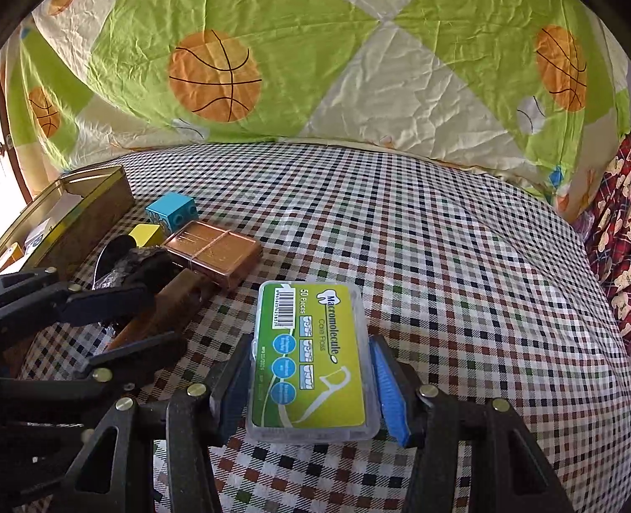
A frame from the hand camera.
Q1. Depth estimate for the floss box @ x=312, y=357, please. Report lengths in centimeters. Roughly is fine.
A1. 10

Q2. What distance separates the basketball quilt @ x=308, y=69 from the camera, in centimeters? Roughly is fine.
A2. 28

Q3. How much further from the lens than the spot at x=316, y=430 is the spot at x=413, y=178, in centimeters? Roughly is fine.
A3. 22

